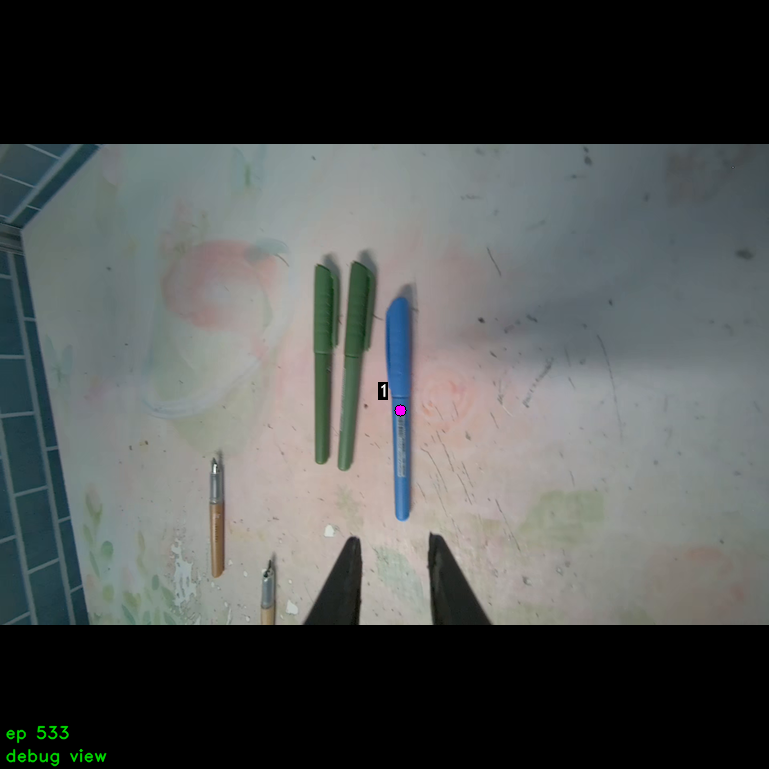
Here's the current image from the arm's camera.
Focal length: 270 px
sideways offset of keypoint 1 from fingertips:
right by 0.3 inches
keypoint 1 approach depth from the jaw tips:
3.6 inches
